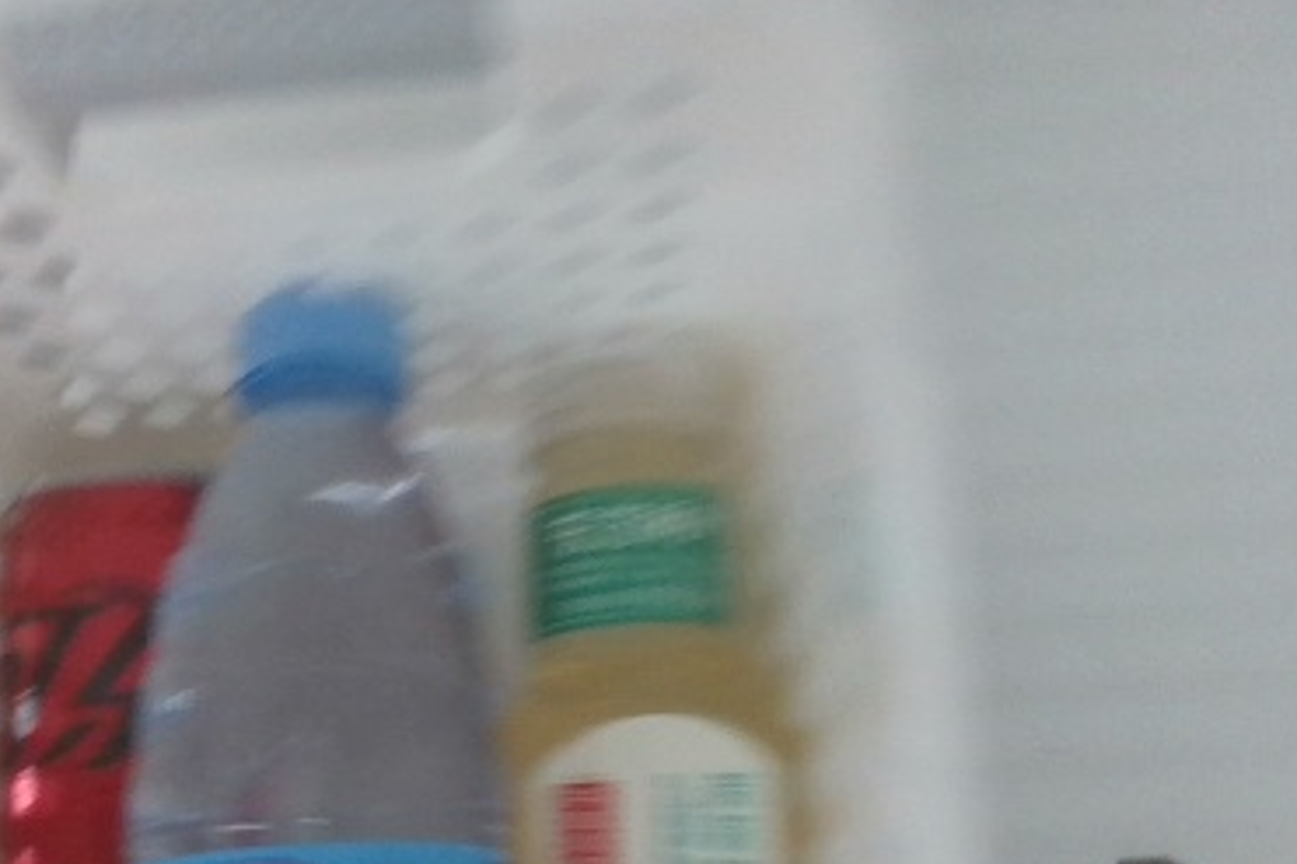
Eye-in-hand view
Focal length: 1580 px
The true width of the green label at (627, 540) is 0.03 m.
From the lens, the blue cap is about 0.27 m away.
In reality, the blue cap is 0.03 m wide.
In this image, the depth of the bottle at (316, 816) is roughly 0.24 m.
